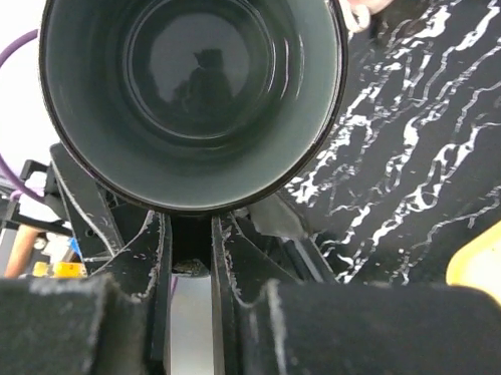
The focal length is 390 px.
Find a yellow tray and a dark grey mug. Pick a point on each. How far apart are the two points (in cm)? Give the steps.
Yellow tray: at (483, 266), depth: about 33.5 cm
Dark grey mug: at (193, 45), depth: about 15.3 cm
Offset across the image: about 28.3 cm
Depth offset = 33.5 - 15.3 = 18.2 cm
Straight-line distance = sqrt(offset across the image^2 + depth offset^2) = sqrt(28.3^2 + 18.2^2) = 33.6 cm
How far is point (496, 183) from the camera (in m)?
0.351
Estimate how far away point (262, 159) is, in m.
0.134
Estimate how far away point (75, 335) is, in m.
0.036
